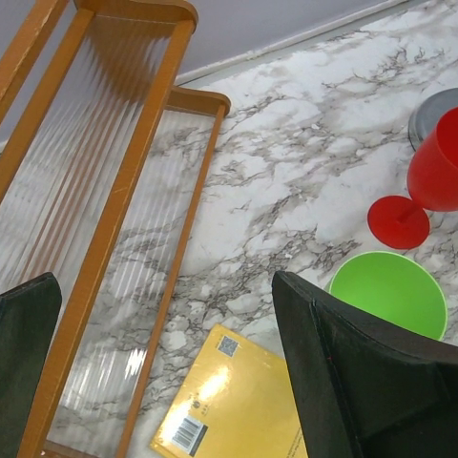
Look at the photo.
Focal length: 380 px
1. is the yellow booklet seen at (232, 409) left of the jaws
no
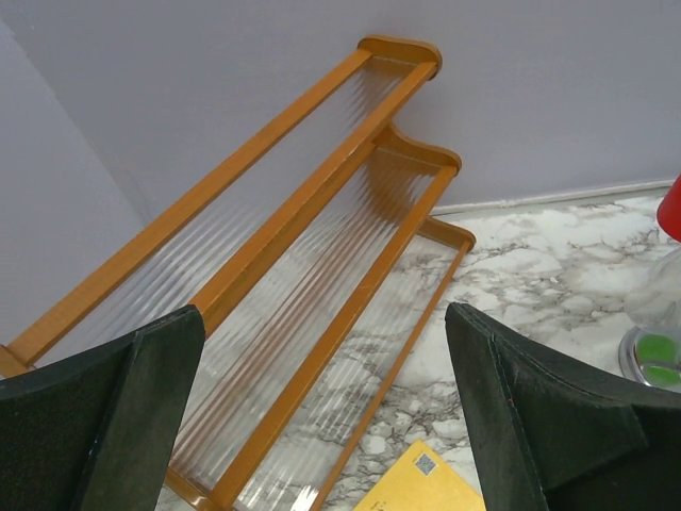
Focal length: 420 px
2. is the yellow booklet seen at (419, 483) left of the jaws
no
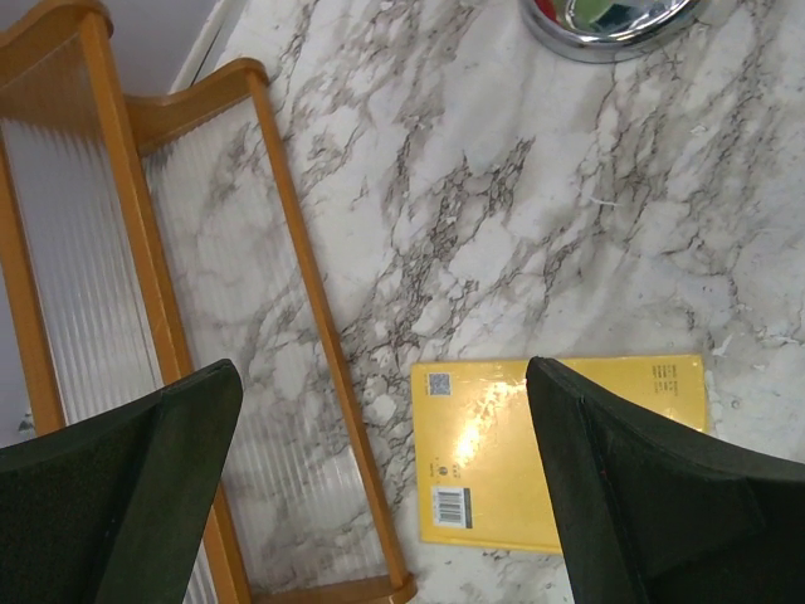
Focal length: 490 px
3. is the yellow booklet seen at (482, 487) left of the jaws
no
